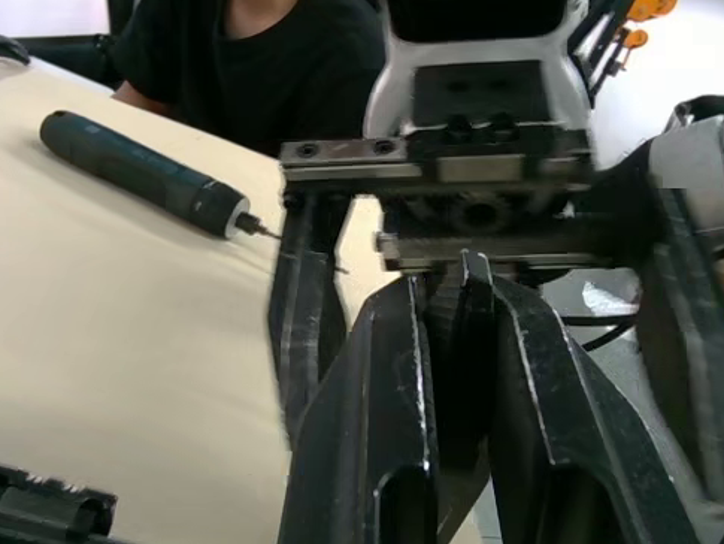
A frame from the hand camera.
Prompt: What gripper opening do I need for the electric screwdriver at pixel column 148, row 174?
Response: 3.9 cm

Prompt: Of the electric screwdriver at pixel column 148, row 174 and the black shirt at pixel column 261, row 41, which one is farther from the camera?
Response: the black shirt

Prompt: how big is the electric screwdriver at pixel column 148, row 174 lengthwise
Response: 19.5 cm

